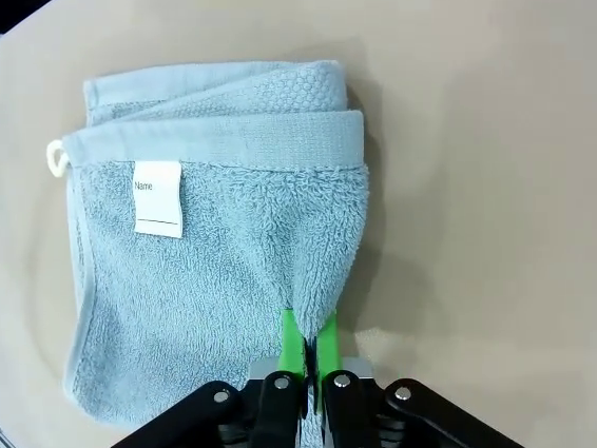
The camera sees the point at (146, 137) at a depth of 154 millimeters.
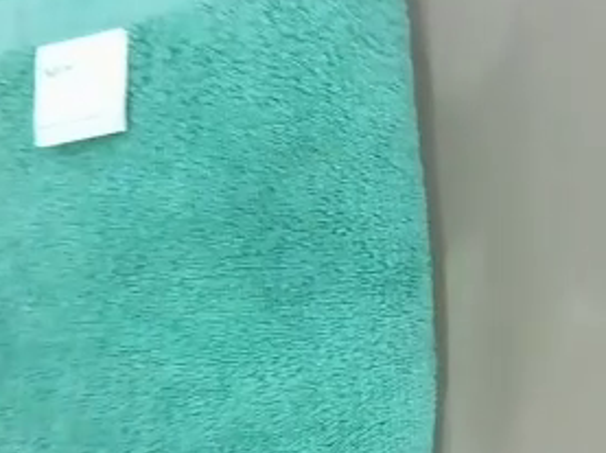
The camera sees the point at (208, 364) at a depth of 234 millimeters.
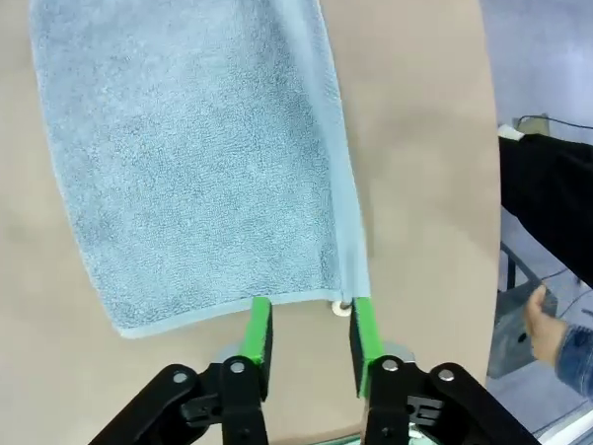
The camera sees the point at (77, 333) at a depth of 222 millimeters.
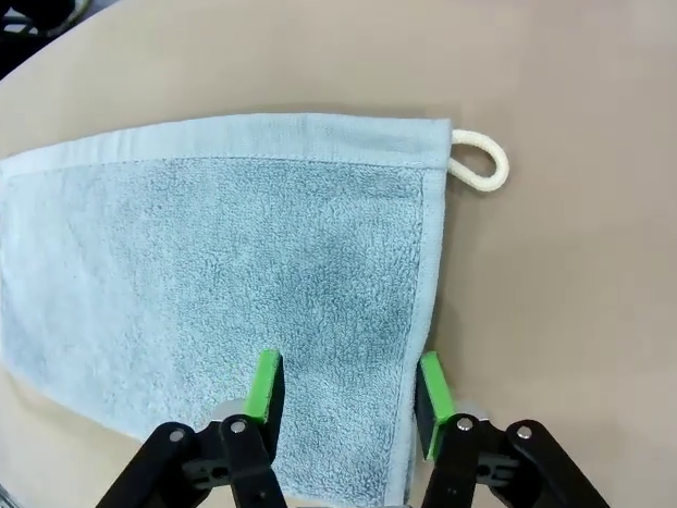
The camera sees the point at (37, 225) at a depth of 221 millimeters.
